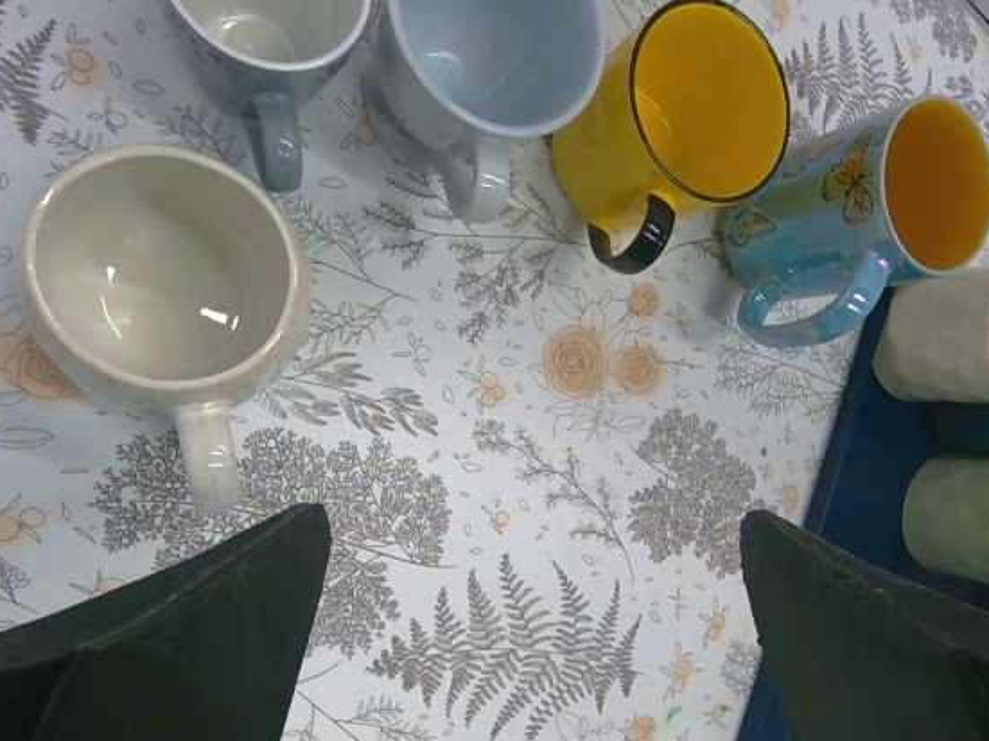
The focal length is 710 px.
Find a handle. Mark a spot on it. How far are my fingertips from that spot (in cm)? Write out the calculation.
Where the fingertips would meet: pixel (532, 522), depth: about 14.9 cm
Handle: pixel (203, 422), depth: about 23.6 cm
Forward = object depth - fingertip depth = 23.6 - 14.9 = 8.7 cm
Right of the fingertips: about -11.1 cm
Down from the fingertips: about -2.3 cm
Distance = sqrt(forward^2 + right^2 + down^2) = sqrt(8.7^2 + (-11.1)^2 + (-2.3)^2) = 14.3 cm
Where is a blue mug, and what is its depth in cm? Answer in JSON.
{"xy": [882, 201], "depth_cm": 31.5}
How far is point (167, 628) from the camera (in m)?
0.086
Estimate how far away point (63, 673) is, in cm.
6.8
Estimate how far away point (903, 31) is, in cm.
47.5
